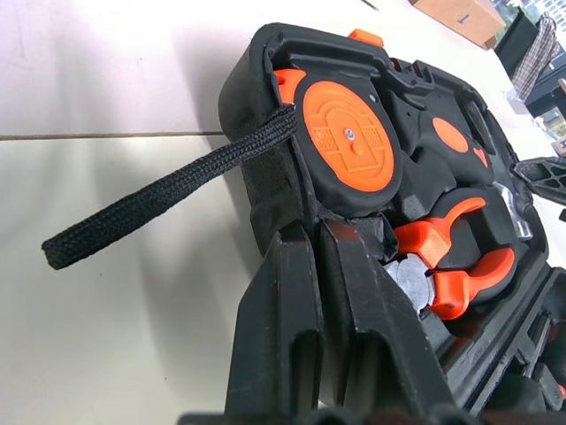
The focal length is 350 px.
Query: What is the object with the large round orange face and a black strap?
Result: It is a tape measure.
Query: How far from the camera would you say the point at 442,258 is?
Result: approximately 15.8 cm
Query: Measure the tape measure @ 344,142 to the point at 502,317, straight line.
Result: approximately 11.5 cm
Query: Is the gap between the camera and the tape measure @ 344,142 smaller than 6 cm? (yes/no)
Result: no
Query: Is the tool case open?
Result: Yes, the case is open and the tools inside can be seen.
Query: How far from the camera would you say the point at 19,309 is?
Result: approximately 8.3 cm
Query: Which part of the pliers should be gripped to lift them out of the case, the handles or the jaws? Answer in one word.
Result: Handles
